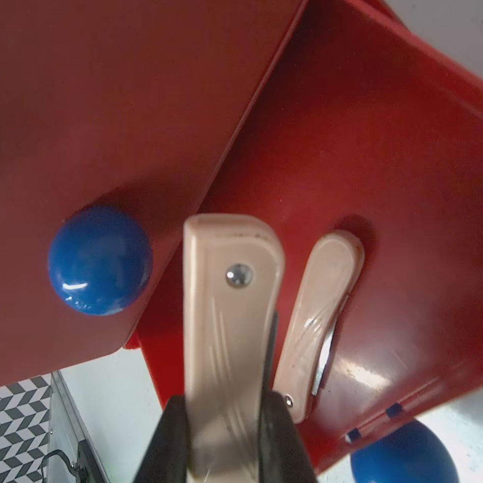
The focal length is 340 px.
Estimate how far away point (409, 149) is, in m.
0.121
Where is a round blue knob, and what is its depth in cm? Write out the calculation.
Location: (100, 253)
Endpoints: (63, 224), (136, 297)
Apparent span = √((136 - 63)² + (297 - 224)²) = 103 px
Actual span ≈ 3.0 cm
Distance = focal length · actual span / apparent span = 340 · 3.0 / 103 = 9.9 cm
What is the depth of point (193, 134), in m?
0.103
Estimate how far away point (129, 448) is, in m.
0.349
